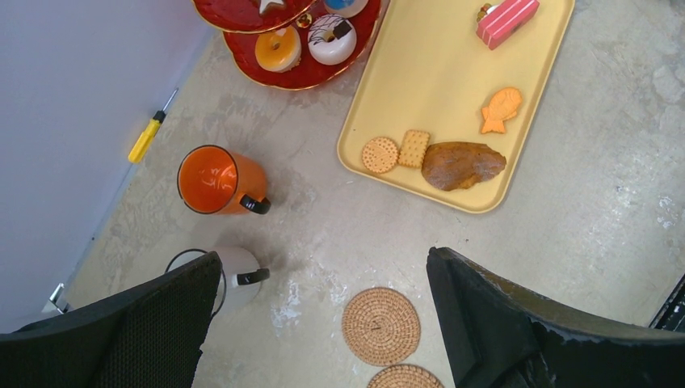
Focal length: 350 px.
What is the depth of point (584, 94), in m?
0.413
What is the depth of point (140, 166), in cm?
56.5
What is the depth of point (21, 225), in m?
0.494
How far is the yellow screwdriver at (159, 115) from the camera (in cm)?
57.1
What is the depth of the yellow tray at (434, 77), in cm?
45.1
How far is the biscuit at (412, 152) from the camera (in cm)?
45.7
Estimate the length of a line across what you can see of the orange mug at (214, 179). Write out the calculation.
Actual size ≈ 11.3 cm
Edges: (177, 179), (266, 179)
Apparent size = 266 − 177 = 89 px
